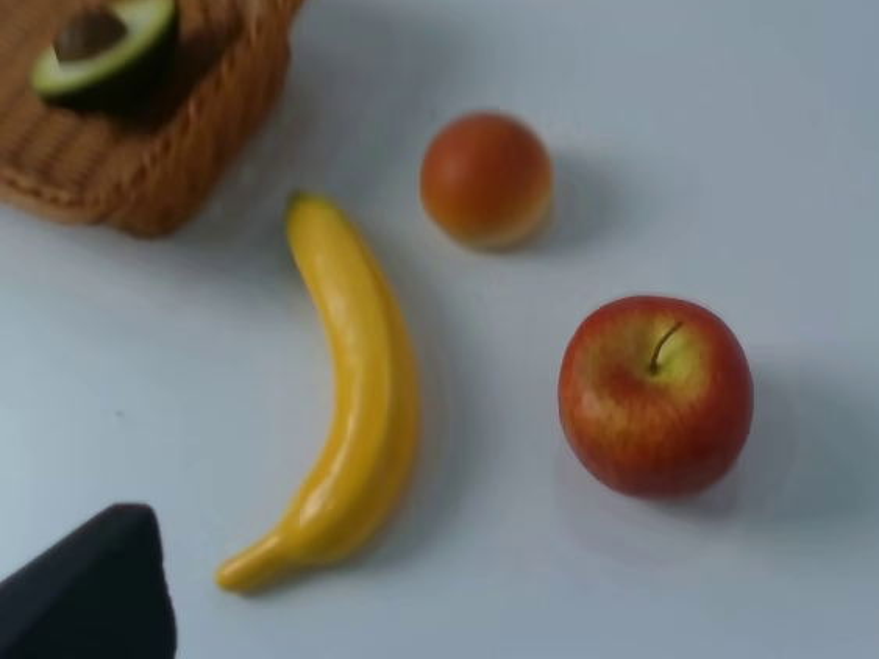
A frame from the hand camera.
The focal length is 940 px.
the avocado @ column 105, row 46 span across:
5.1cm
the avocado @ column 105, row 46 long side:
7.4cm
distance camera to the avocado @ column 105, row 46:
47.5cm
